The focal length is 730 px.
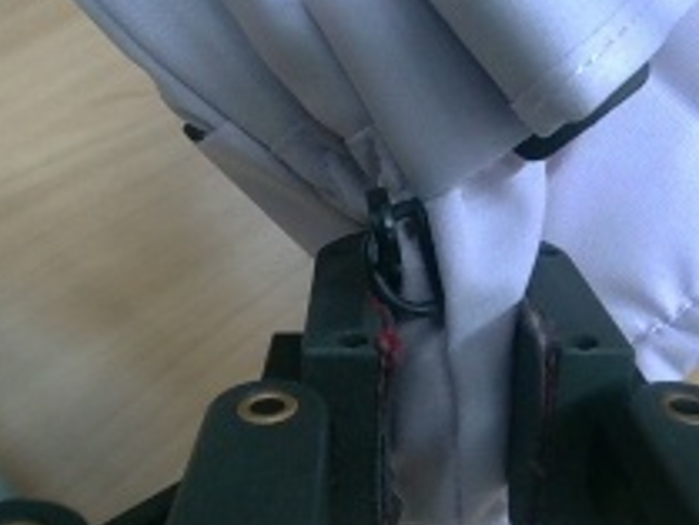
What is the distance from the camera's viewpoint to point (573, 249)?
0.101 metres

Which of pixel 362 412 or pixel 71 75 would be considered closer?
pixel 362 412

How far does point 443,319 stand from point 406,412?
0.012 metres

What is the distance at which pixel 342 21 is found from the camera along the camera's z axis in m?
0.081

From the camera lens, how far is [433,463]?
89 mm

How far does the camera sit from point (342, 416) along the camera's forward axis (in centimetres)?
7.6

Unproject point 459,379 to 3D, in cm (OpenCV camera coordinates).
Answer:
(1.3, 1.4, 8.6)

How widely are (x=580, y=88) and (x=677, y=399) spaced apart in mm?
32

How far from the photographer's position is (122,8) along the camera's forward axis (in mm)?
89

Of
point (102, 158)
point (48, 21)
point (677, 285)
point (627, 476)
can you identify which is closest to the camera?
point (627, 476)

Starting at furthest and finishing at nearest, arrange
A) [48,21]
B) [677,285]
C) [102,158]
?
[48,21] → [102,158] → [677,285]

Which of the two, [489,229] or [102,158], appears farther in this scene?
[102,158]

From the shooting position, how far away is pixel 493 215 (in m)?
0.087

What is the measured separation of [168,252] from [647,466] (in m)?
0.205

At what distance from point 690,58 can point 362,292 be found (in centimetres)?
6.3

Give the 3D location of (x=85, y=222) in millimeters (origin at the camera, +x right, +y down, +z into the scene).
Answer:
(-89, -14, 249)

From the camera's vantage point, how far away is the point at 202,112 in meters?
0.095

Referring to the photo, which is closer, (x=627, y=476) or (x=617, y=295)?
(x=627, y=476)

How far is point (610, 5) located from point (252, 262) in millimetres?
190

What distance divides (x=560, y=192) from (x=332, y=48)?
0.129ft

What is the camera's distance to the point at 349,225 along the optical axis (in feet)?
0.334

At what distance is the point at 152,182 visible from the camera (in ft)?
0.853

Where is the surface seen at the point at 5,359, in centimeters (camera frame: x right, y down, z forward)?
(-10.5, 3.0, 22.4)
